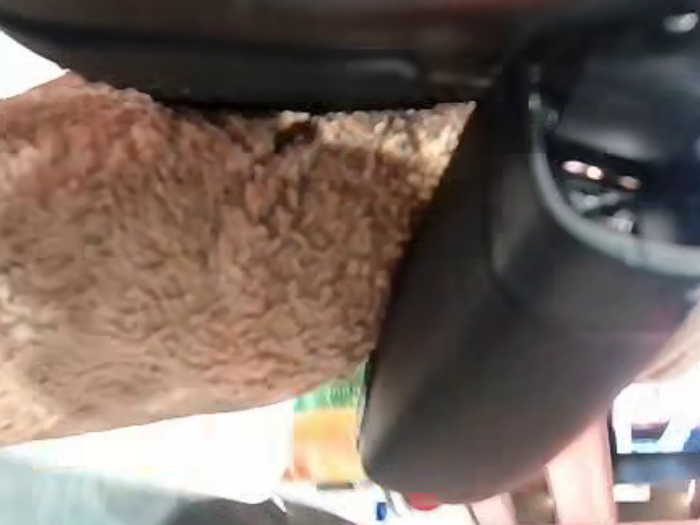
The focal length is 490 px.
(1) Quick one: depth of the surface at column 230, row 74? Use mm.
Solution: 63 mm.
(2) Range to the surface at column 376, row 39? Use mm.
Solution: 57 mm.
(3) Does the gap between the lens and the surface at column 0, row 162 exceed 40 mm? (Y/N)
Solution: Y.
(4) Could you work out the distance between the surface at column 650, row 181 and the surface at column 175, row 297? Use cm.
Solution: 6.5 cm.
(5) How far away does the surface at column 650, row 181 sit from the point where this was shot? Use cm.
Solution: 5.9 cm.
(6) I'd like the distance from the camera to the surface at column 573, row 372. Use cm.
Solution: 6.7 cm.
